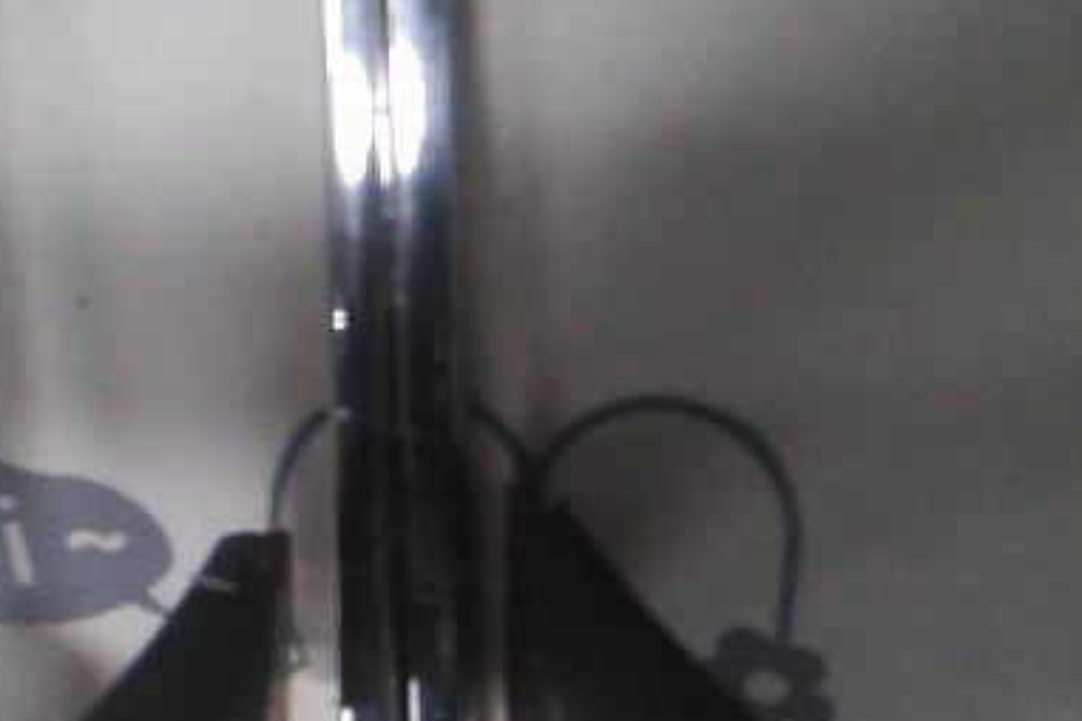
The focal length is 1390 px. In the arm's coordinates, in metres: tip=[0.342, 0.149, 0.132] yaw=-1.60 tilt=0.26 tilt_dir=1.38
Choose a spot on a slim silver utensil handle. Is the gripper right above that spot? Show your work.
Slim silver utensil handle: pixel (404, 591)
Spot straight below the gripper: (443, 570)
Error right in the picture ≈ -0.004 m
Error up in the picture ≈ -0.002 m
Picture right, in the arm's axes = (cos(yaw), sin(yaw)) = (cos(-1.60), sin(-1.60)) = (-0.029, -1.000)
Picture up, in the arm's axes = (-sin(yaw), cos(yaw)) = (1.000, -0.029)
Move = error right × picture right + error up × picture up = -0.004 × (-0.029, -1.000) + (-0.002) × (1.000, -0.029) = (-0.002, 0.004) m
Target = tip + move = (0.342, 0.149) + (-0.002, 0.004) = (0.340, 0.153) m
Length of the move = √((-0.002)² + 0.004²) = 0.004 m
Lined up (within 0.02 m)? 0.004 < 0.02, so yes
